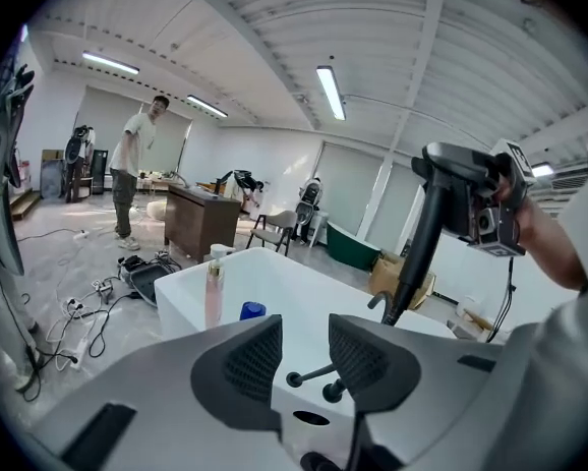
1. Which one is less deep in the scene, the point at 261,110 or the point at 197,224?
The point at 197,224.
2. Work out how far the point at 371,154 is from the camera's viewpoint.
3.22 m.
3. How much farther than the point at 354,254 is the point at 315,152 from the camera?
0.68 m.
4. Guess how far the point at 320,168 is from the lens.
3.79 m.
